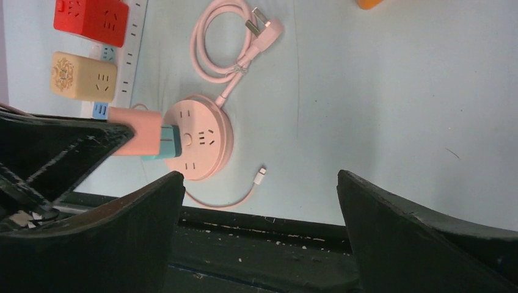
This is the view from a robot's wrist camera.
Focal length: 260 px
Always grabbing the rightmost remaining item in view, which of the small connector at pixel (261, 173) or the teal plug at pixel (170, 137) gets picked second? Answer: The teal plug
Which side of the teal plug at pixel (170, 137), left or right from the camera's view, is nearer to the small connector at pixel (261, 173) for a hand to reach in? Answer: Right
